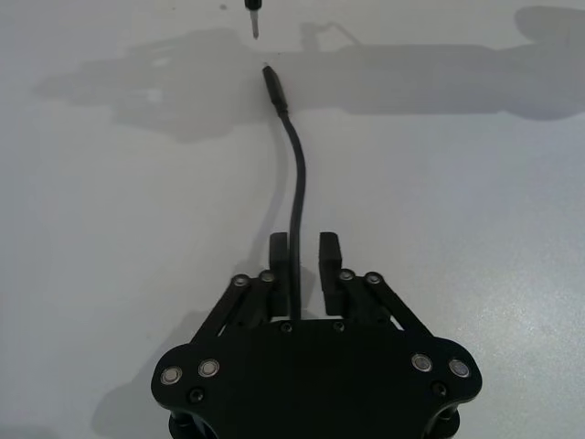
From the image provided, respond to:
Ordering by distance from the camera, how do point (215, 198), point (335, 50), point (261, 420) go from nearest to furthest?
point (261, 420) → point (215, 198) → point (335, 50)

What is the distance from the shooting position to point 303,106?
0.228 metres

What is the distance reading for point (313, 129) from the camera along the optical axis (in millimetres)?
221

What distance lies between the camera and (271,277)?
15.1 cm

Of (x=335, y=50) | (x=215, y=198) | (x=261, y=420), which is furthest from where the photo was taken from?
(x=335, y=50)

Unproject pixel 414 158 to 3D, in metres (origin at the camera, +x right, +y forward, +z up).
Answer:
(0.071, 0.209, 0.036)

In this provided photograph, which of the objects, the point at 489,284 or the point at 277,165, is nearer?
the point at 489,284

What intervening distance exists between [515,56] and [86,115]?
0.286 m

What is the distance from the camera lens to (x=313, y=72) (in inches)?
9.38

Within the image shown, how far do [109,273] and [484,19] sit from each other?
0.964 ft

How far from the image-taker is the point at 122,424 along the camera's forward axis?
158mm

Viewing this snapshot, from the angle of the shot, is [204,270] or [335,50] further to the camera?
[335,50]

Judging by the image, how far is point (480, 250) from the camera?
18.5 cm

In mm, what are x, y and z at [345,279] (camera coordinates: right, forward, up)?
(23, 151, -24)

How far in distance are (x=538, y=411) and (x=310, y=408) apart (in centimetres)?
12.8

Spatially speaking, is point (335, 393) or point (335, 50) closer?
point (335, 393)

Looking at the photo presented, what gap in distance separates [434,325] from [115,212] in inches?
7.20

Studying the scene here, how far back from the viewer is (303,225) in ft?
0.644

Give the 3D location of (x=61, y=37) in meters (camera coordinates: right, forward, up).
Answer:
(-0.170, 0.263, 0.135)

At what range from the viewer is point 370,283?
0.483 ft

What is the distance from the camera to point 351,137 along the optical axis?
217 millimetres

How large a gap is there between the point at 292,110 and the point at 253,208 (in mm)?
71

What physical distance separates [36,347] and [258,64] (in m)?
0.209
